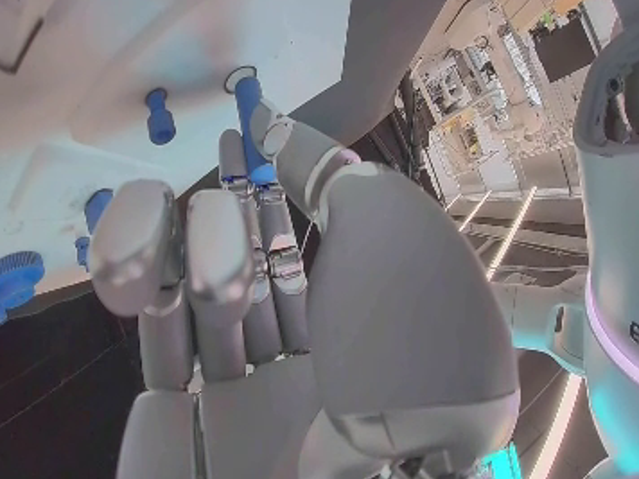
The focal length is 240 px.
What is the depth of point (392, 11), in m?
0.17
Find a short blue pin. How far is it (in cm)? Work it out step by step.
Location: (160, 115)
Edges: (158, 88), (162, 144)
Span in the image = √((162 - 158)² + (144 - 88)²) = 56 px
Actual span ≈ 2.3 cm
Depth = focal length × actual span / span in the image = 240 × 2.3 / 56 = 9.9 cm
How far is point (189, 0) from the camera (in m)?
0.07
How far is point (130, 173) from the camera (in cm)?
13.2
